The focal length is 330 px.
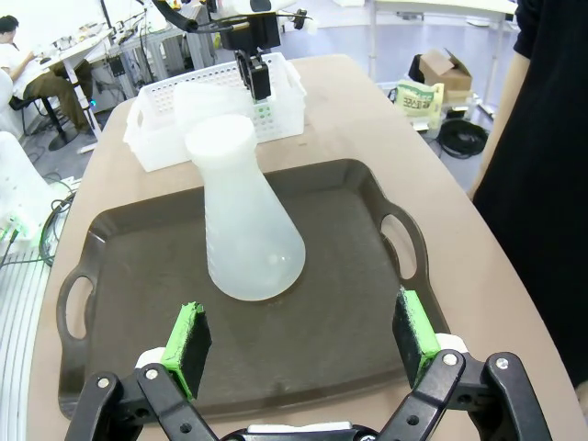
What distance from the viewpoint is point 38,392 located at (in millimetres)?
274

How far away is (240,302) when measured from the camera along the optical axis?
33.4 centimetres

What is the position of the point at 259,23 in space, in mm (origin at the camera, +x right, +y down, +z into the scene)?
(-49, -287, 402)

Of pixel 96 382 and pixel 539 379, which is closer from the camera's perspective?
pixel 96 382

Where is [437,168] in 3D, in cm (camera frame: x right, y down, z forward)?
(20.5, -8.8, 44.4)

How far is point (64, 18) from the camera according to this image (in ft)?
5.204

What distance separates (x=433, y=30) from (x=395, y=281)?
455.5cm

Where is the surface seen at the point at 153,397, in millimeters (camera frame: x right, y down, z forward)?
(-39, 47, 79)

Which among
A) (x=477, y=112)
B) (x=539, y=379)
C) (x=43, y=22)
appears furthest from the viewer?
(x=477, y=112)

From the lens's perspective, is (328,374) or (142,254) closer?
(328,374)

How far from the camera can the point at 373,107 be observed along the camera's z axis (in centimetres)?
56.3

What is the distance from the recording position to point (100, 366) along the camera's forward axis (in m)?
0.295

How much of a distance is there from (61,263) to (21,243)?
1.306 feet

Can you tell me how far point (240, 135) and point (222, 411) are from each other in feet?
0.757

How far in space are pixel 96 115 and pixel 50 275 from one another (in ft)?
9.766

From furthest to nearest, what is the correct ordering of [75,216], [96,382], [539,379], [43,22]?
1. [43,22]
2. [75,216]
3. [539,379]
4. [96,382]

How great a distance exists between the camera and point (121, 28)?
1946mm

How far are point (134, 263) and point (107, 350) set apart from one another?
0.117 metres

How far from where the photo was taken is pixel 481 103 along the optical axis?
2.222m

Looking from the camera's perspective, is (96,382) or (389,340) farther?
(389,340)

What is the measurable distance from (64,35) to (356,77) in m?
2.261

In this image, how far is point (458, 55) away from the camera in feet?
9.798

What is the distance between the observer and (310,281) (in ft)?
1.120
